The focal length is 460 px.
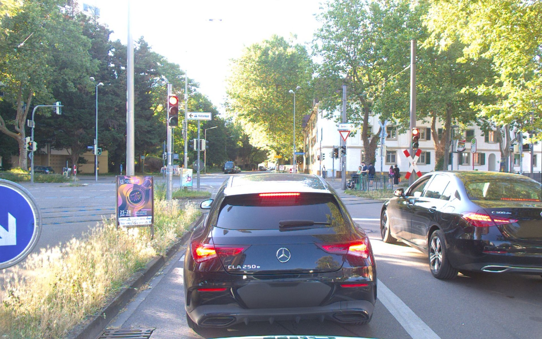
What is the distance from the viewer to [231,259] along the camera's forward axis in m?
3.66

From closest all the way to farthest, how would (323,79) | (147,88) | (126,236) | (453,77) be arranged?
1. (126,236)
2. (453,77)
3. (323,79)
4. (147,88)

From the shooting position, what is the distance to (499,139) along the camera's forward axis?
5084cm

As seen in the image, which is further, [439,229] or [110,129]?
[110,129]

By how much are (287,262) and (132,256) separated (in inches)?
131

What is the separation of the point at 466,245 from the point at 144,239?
212 inches

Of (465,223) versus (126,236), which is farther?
(126,236)

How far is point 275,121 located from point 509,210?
61.2 m

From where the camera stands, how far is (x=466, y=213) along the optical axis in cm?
566

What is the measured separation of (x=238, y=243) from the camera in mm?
3703

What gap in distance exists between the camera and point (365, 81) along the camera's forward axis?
4972 cm

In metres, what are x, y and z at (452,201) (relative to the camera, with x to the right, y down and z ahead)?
(2.43, 0.45, 6.25)

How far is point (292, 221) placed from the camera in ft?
12.2

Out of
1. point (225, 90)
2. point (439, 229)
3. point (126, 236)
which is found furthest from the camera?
point (225, 90)

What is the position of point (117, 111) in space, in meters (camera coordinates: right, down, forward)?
(-20.14, -6.73, 57.89)

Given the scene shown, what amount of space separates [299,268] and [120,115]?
2237 inches

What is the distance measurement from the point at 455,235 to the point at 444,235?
1.75 ft

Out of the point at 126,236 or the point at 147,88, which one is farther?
the point at 147,88

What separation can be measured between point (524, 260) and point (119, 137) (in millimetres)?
54481

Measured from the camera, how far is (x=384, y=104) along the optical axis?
36.2 metres

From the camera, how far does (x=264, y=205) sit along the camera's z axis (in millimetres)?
4064

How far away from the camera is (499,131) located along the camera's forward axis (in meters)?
50.9

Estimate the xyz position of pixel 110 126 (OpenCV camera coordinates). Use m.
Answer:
(-19.72, -4.61, 54.47)
